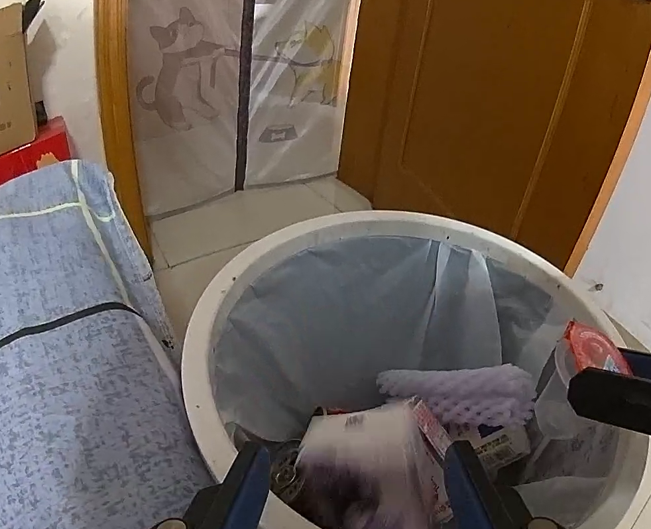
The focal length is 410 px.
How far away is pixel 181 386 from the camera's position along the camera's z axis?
0.551ft

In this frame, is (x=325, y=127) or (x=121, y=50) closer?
(x=121, y=50)

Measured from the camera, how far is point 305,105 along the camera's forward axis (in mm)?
1362

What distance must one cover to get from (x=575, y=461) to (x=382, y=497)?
0.12 m

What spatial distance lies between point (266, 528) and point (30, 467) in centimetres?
9.9

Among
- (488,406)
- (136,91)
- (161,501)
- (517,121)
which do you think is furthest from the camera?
(136,91)

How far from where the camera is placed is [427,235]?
28.5 centimetres

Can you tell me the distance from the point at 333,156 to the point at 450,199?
0.70m

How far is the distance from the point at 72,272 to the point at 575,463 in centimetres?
32.4

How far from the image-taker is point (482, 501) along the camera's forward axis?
7.6cm

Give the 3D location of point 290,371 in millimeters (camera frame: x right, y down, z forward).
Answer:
(-24, 71, 268)

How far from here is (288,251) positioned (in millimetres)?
253

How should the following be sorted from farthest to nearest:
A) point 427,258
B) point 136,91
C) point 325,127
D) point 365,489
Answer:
point 325,127 → point 136,91 → point 427,258 → point 365,489

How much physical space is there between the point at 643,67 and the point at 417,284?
20.22 inches

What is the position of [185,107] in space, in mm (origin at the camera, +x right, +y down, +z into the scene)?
(-426, -492, 1137)

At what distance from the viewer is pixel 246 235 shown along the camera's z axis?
1.24m

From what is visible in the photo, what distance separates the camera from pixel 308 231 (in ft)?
0.86

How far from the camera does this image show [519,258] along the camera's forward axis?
260 millimetres

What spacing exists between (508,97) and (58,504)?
2.867 feet

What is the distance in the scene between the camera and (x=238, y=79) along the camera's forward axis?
117.5 centimetres

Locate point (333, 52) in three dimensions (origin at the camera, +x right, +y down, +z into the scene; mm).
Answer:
(11, -743, 1285)

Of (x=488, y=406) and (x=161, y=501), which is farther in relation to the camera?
(x=488, y=406)

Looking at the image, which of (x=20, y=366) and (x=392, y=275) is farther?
(x=392, y=275)
